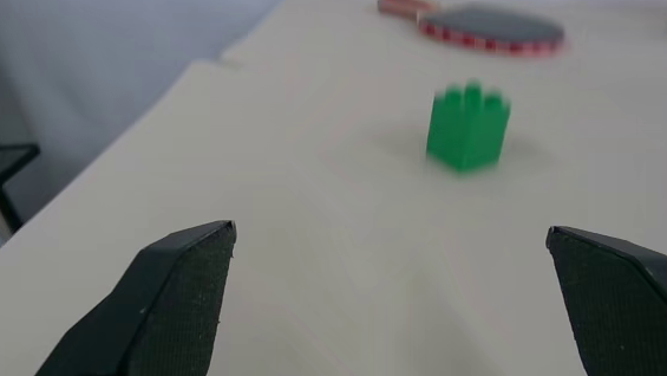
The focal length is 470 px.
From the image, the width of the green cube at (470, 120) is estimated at 41 mm.
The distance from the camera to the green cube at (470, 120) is 240 mm.
